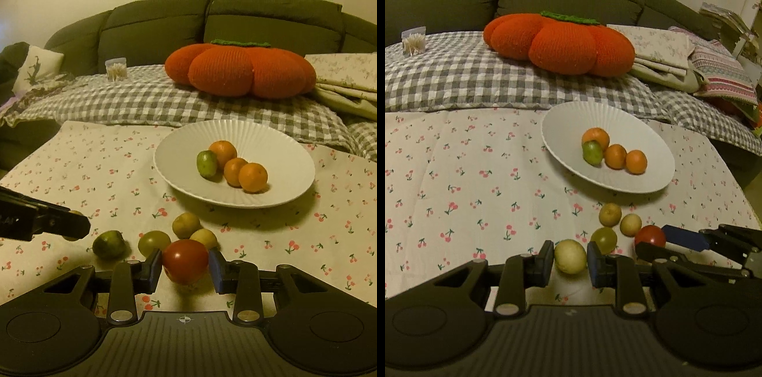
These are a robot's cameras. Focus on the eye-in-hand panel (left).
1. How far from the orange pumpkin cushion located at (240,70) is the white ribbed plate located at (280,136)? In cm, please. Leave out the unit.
14.9
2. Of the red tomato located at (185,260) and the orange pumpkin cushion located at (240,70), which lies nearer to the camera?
red tomato
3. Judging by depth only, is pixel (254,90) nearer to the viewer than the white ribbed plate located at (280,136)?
No
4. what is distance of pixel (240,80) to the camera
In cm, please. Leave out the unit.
35.7
